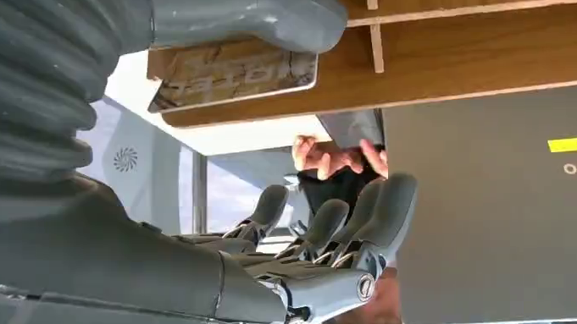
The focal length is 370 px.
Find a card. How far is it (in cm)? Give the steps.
Position in the image: (232, 74)
Edges: (160, 80), (318, 57)
Apparent size = √((318 - 160)² + (80 - 57)²) = 160 px
Actual size ≈ 5.5 cm
Depth = focal length · actual size / apparent size = 370 · 5.5 / 160 = 12.7 cm
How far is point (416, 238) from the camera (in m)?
0.31
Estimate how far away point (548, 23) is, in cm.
14.6
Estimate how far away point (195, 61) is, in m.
0.13
